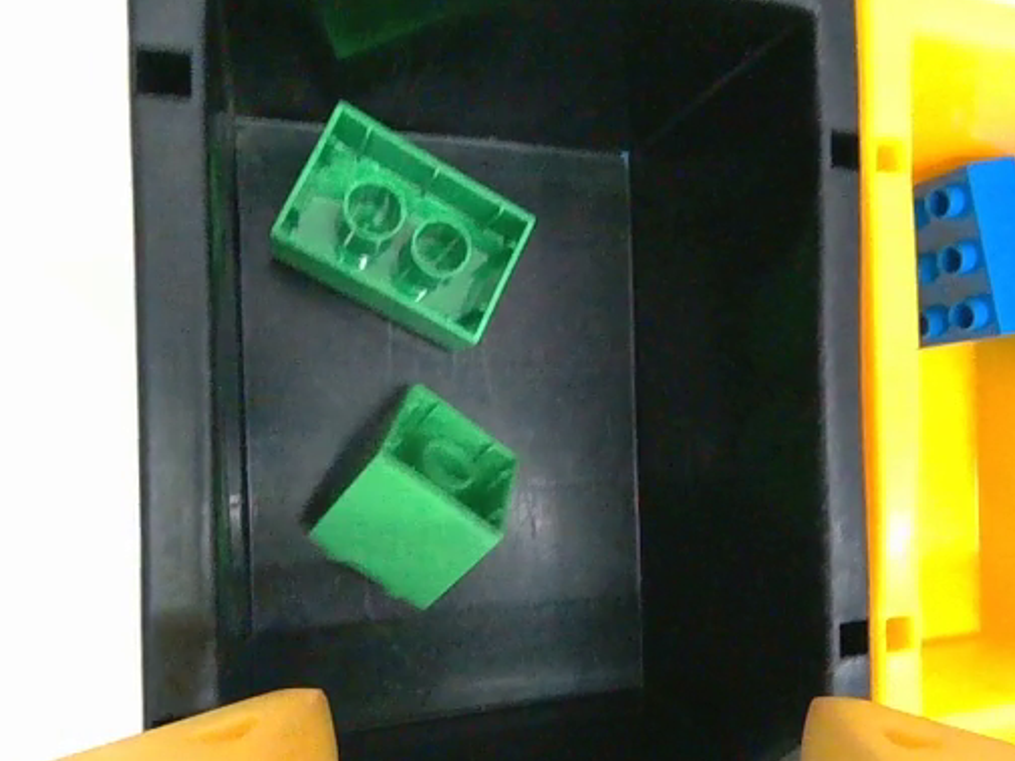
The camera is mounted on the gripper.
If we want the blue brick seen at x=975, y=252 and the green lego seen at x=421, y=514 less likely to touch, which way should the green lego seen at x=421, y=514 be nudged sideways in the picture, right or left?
left

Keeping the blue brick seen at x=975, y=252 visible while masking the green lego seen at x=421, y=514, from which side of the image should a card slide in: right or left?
left

